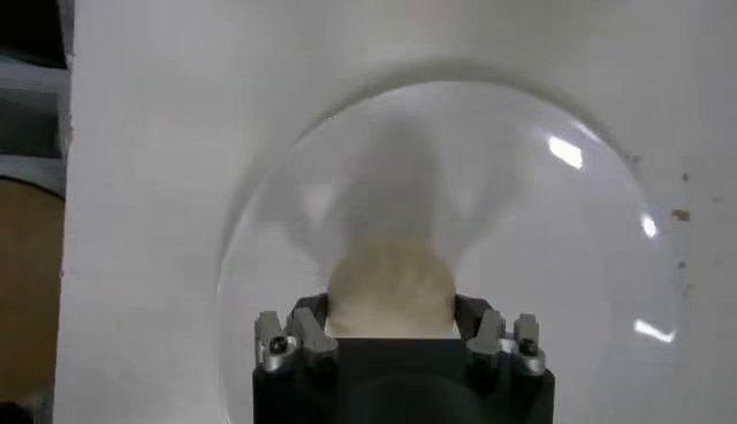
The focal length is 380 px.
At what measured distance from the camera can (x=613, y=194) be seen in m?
0.262

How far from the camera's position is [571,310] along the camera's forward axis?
28.1cm

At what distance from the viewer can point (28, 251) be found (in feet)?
2.850

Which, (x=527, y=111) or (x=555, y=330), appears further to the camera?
(x=555, y=330)

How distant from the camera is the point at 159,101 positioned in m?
0.248

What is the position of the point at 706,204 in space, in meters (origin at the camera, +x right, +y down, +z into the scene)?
(0.264, -0.007, 0.295)

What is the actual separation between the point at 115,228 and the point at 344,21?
0.208m

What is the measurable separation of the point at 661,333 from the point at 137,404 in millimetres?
375

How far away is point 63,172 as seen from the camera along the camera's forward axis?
29.71 inches

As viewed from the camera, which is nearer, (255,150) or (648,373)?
(255,150)

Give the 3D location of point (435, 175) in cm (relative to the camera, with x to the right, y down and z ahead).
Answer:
(4.4, -2.6, 26.2)

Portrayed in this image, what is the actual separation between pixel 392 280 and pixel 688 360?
26.2 cm

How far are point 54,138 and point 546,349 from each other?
0.915 m

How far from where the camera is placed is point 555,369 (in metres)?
0.282

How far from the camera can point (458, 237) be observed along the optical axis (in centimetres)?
26.9

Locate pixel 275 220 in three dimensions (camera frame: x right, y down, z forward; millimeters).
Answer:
(-61, 4, 239)

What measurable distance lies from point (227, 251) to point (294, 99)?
0.110 m

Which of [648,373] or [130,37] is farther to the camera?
[648,373]

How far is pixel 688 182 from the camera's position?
293 mm

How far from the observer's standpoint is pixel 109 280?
0.813 ft

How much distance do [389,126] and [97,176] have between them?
19.5 centimetres
